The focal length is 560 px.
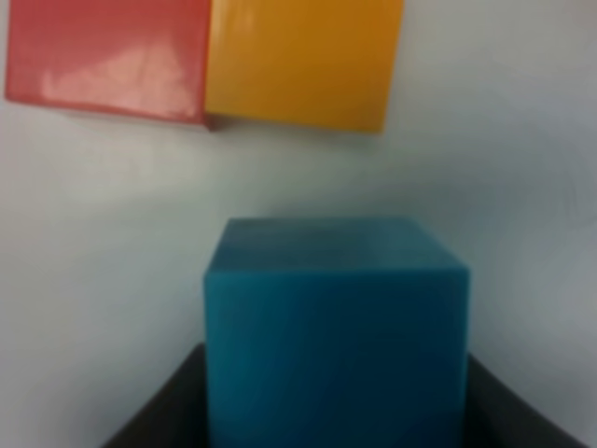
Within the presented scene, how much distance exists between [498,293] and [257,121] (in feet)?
0.281

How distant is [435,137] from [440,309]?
0.271ft

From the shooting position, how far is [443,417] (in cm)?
9.4

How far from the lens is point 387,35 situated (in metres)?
0.122

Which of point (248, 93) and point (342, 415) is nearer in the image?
point (342, 415)

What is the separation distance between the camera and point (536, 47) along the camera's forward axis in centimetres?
16.2

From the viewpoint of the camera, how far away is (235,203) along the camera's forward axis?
158 mm

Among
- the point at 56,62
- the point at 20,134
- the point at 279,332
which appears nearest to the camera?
the point at 279,332

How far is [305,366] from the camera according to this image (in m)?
0.090

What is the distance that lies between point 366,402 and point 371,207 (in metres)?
0.078

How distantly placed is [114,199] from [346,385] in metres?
0.092

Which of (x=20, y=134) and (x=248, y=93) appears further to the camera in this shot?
(x=20, y=134)

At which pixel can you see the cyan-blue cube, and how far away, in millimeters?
(336, 327), 89 millimeters

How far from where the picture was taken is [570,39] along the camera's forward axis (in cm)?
16.3

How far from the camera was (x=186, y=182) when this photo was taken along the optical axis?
0.512ft

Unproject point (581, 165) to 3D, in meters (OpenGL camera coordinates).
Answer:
(0.083, 0.018, -0.166)

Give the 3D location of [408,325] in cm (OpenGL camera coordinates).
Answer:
(1.8, -1.6, -9.0)

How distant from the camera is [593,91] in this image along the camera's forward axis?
0.542 feet
